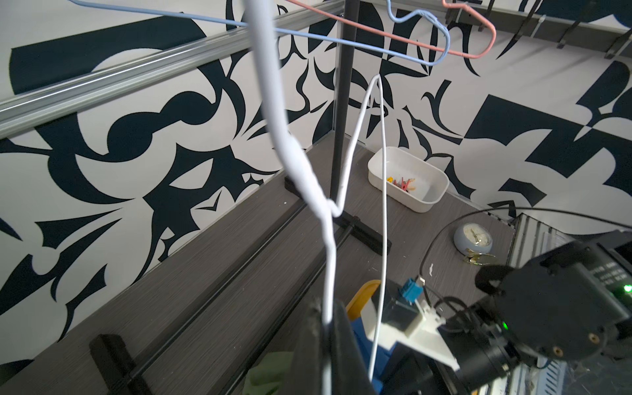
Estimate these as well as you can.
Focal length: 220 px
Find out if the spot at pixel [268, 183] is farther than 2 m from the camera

Nope

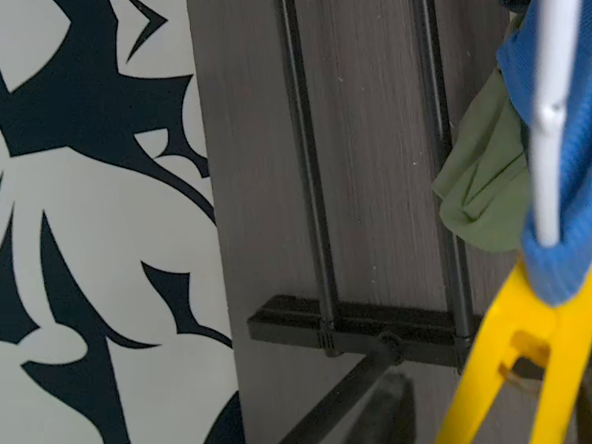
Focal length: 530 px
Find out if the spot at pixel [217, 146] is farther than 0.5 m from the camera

Yep

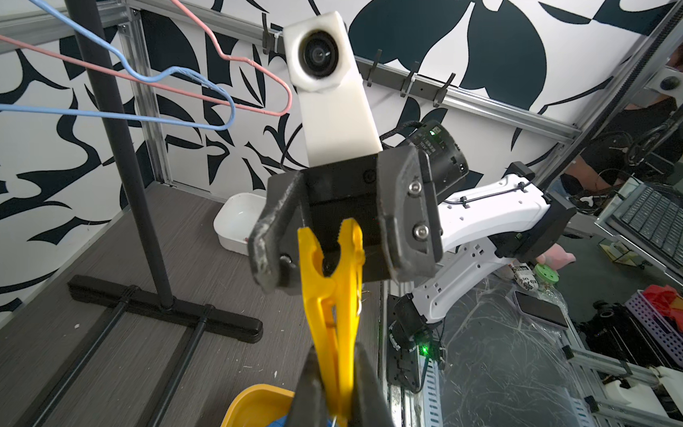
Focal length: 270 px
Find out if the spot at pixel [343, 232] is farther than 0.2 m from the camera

Nope

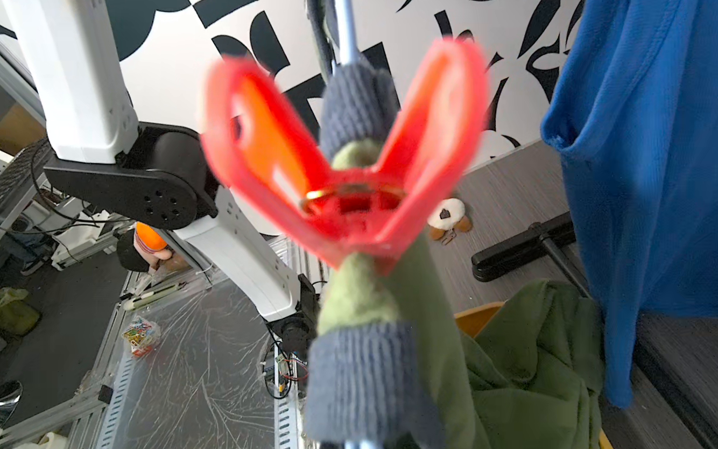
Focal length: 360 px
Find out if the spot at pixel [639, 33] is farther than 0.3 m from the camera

Nope

